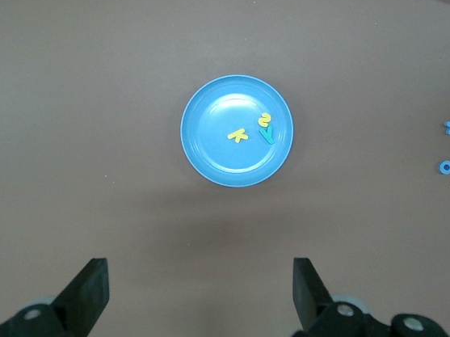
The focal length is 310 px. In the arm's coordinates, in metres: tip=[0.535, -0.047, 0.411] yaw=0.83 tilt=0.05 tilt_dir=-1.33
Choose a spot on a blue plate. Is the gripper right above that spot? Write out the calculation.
Blue plate: pixel (237, 119)
Spot straight below the gripper: (222, 151)
Offset right in the image: about 0.028 m
Offset up in the image: about 0.057 m
Image right, in the arm's axes = (cos(yaw), sin(yaw)) = (cos(0.83), sin(0.83)) = (0.675, 0.738)
Image up, in the arm's axes = (-sin(yaw), cos(yaw)) = (-0.738, 0.675)
Move = offset right * image right + offset up * image up = 0.028 * (0.675, 0.738) + 0.057 * (-0.738, 0.675) = (-0.023, 0.059) m
Goal = tip + move = (0.535, -0.047) + (-0.023, 0.059) = (0.512, 0.012) m
Length of the move = sqrt((-0.023)^2 + 0.059^2) = 0.063 m
Lined up (within 0.02 m)? 0.063 >= 0.02, so no
